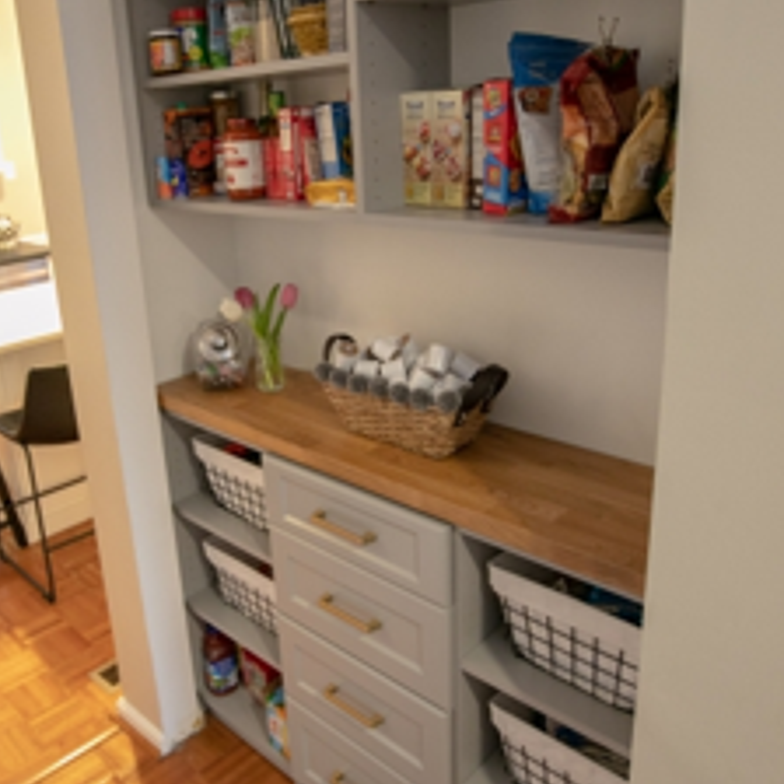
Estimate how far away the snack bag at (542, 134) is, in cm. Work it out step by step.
Endpoints: (566, 38), (531, 213)
Real span ~ 26.7 cm
Span in pixels = sqrt((566 - 531)**2 + (213 - 38)**2) = 178 px
Focal length ~ 800 px
Distance from the camera = focal length * real span / span in pixels = 800 * 26.7 / 178 = 120.0 cm
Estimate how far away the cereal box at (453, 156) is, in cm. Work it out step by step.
Endpoints: (451, 89), (450, 208)
Real span ~ 20.2 cm
Span in pixels = sqrt((451 - 450)**2 + (208 - 89)**2) = 119 px
Distance from the camera = focal length * real span / span in pixels = 800 * 20.2 / 119 = 135.8 cm
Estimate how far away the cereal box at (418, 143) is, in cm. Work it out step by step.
Endpoints: (415, 91), (419, 207)
Real span ~ 20.3 cm
Span in pixels = sqrt((419 - 415)**2 + (207 - 91)**2) = 116 px
Distance from the camera = focal length * real span / span in pixels = 800 * 20.3 / 116 = 140.0 cm
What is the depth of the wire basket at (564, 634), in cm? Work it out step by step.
Endpoints: (491, 561), (633, 711)
Real span ~ 34.0 cm
Span in pixels = sqrt((633 - 491)**2 + (711 - 561)**2) = 207 px
Distance from the camera = focal length * real span / span in pixels = 800 * 34.0 / 207 = 131.4 cm
